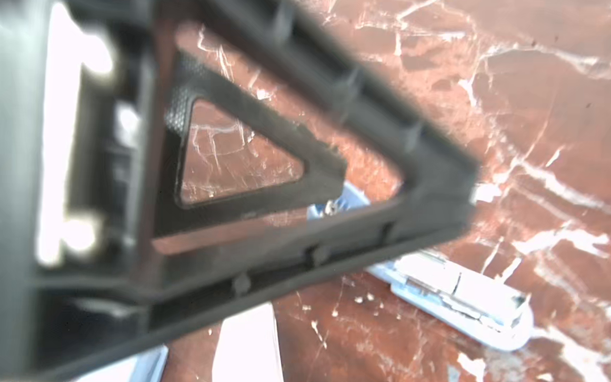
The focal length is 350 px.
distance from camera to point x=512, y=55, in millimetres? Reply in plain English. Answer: In camera coordinates, point x=512, y=55 has a depth of 321 mm.
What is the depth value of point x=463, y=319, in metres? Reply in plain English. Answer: The distance from the camera to point x=463, y=319 is 0.173 m.
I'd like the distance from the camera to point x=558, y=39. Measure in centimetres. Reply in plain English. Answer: Point x=558, y=39 appears at a camera distance of 33.1 cm.
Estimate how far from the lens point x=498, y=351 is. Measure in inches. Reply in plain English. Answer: Point x=498, y=351 lies at roughly 7.0 in from the camera.
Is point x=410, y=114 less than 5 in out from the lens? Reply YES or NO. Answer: YES.
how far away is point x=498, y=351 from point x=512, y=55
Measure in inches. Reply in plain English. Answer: The direct distance between point x=512, y=55 and point x=498, y=351 works out to 9.0 in.
